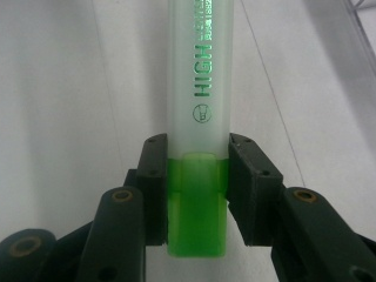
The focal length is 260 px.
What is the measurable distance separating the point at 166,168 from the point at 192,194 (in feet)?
0.046

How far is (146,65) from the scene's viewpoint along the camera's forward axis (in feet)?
0.492

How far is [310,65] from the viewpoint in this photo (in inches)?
5.95

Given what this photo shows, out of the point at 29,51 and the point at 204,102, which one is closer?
the point at 204,102

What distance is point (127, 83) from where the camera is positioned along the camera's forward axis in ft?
0.484

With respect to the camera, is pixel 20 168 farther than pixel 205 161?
Yes

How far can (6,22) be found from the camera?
155mm

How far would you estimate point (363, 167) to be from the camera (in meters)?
0.140

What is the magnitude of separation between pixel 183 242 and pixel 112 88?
3.91 inches

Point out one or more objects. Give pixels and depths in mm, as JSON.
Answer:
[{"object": "highlighter", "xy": [198, 75], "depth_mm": 79}]

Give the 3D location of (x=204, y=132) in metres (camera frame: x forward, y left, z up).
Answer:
(0.081, -0.005, 0.003)

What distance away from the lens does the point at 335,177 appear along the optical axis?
0.454ft

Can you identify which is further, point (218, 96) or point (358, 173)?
point (358, 173)

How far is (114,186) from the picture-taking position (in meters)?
0.136

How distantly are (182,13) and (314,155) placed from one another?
104 millimetres

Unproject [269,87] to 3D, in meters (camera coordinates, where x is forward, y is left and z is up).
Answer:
(0.148, -0.046, 0.031)

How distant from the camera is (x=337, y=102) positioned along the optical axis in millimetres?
147
